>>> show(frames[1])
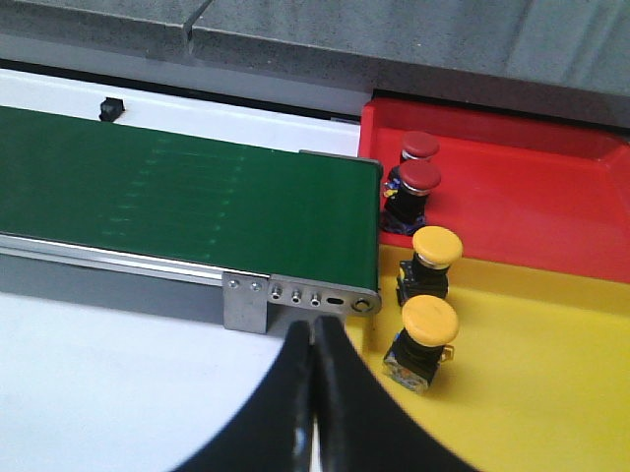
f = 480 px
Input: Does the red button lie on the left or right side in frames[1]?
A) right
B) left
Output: A)
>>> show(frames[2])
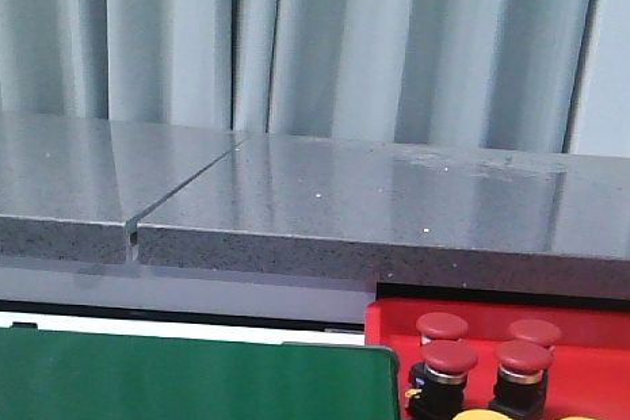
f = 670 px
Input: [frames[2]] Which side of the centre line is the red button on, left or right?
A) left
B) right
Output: B)
